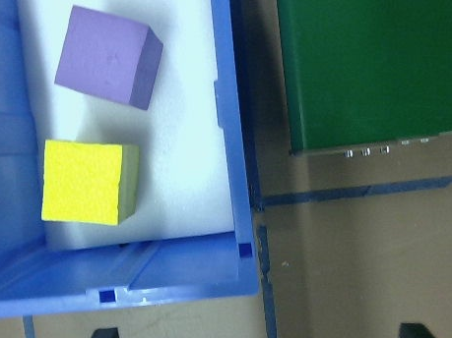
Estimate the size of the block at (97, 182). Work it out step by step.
Actual size: about 7.3 cm
Edge pixels: (43, 180), (136, 185)
Size in pixels = sqrt((136 - 43)^2 + (185 - 180)^2) = 93 px
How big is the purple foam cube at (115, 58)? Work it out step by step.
Actual size: about 7.4 cm
Edge pixels: (63, 46), (156, 69)
Size in pixels = sqrt((156 - 63)^2 + (69 - 46)^2) = 96 px
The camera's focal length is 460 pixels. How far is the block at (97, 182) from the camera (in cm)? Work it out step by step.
Distance from the camera = focal length * actual size / size in pixels = 460 * 7.3 / 93 = 36.1 cm
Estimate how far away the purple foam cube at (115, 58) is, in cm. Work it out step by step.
Distance from the camera = focal length * actual size / size in pixels = 460 * 7.4 / 96 = 35.5 cm
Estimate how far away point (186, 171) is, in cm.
39.0
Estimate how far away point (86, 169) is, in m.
0.331
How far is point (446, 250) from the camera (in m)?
0.392
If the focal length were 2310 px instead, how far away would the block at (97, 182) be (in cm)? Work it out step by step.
Distance from the camera = focal length * actual size / size in pixels = 2310 * 7.3 / 93 = 181.3 cm
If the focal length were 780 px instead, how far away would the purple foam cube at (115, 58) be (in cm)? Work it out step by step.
Distance from the camera = focal length * actual size / size in pixels = 780 * 7.4 / 96 = 60.1 cm
